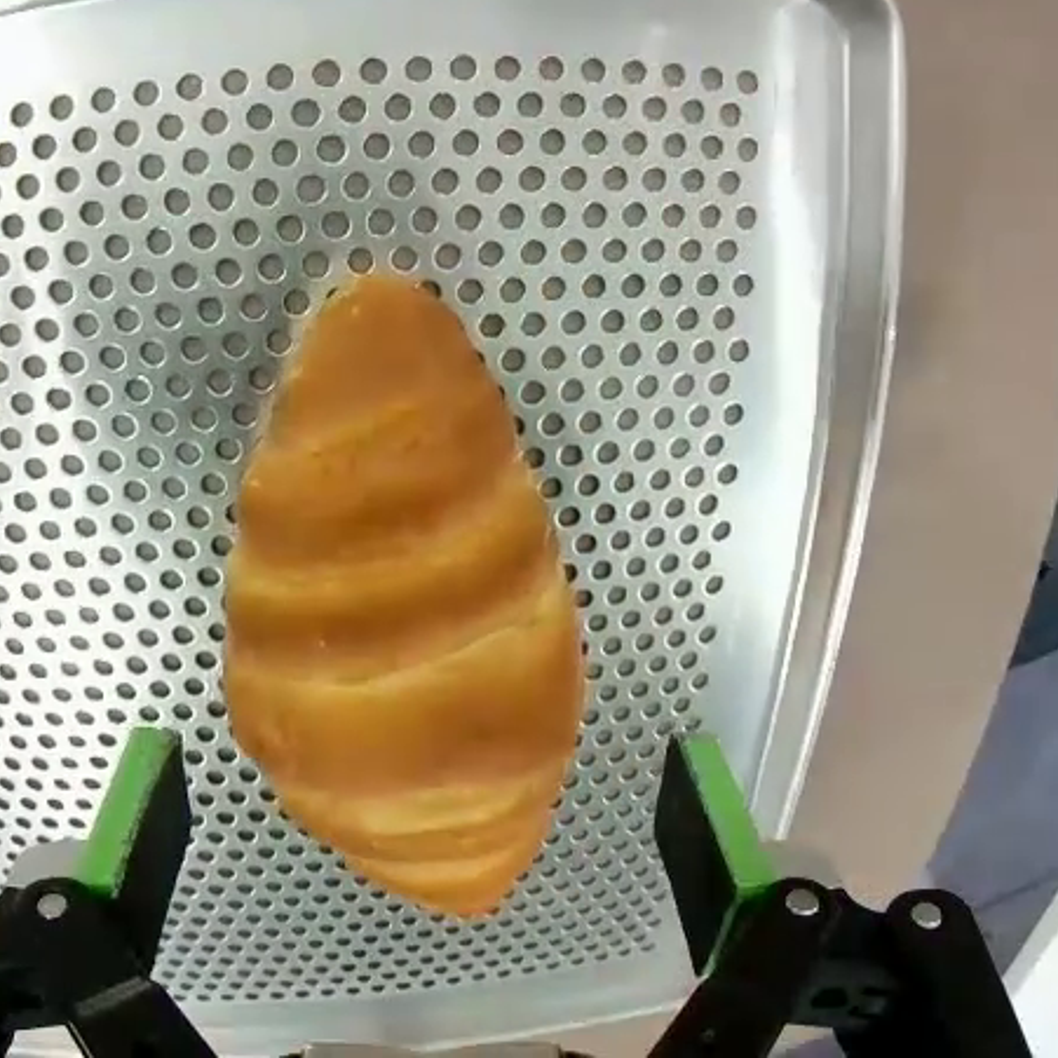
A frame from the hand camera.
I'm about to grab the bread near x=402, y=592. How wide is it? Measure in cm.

6.3 cm or so.

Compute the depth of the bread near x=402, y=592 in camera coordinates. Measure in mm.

Maybe 137 mm.

